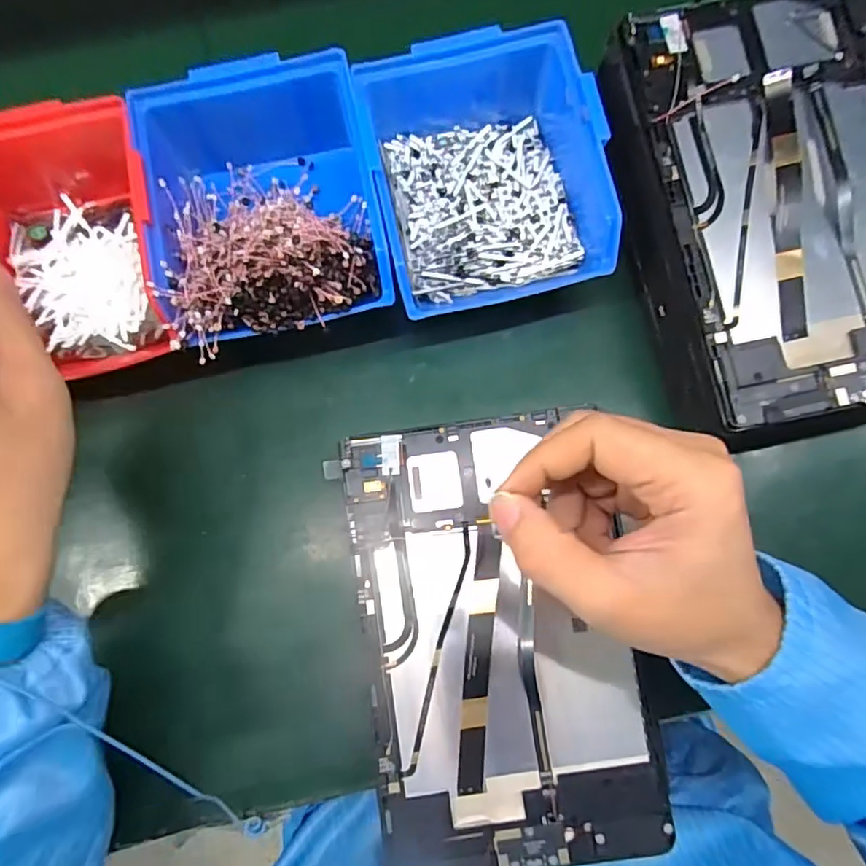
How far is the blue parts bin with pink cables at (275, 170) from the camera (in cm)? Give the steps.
Edges: (226, 63), (285, 331)
Physical span: about 15.9 cm
Apparent span = sqrt((285 - 226)^2 + (331 - 63)^2) = 274 px
Focal length: about 570 px
Distance from the camera = focal length * physical span / apparent span = 570 * 15.9 / 274 = 33.1 cm
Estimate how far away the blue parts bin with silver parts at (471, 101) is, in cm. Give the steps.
Edges: (463, 32), (523, 298)
Physical span: about 15.9 cm
Apparent span = sqrt((523 - 463)^2 + (298 - 32)^2) = 273 px
Distance from the camera = focal length * physical span / apparent span = 570 * 15.9 / 273 = 33.2 cm
